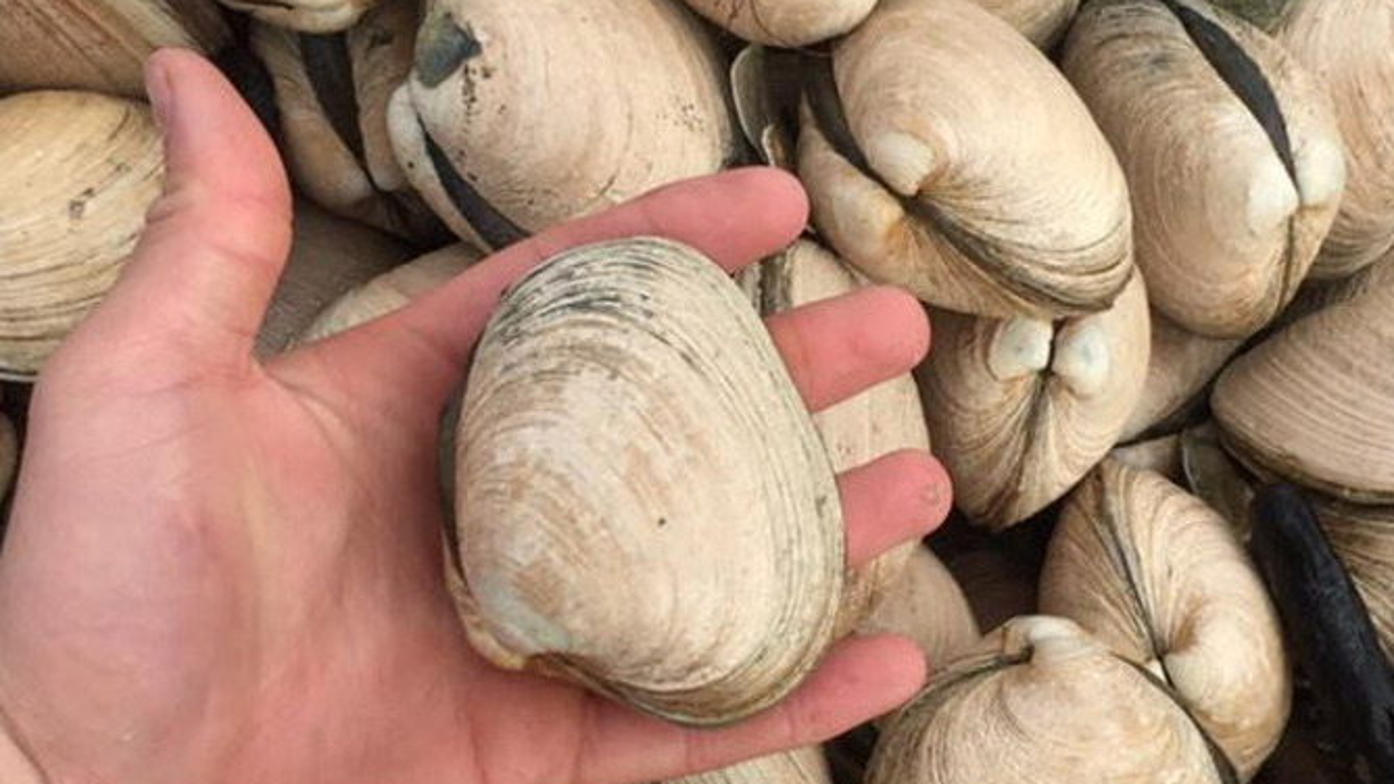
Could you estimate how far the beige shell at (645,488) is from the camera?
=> approximately 0.490 meters
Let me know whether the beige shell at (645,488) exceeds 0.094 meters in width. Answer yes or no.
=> no
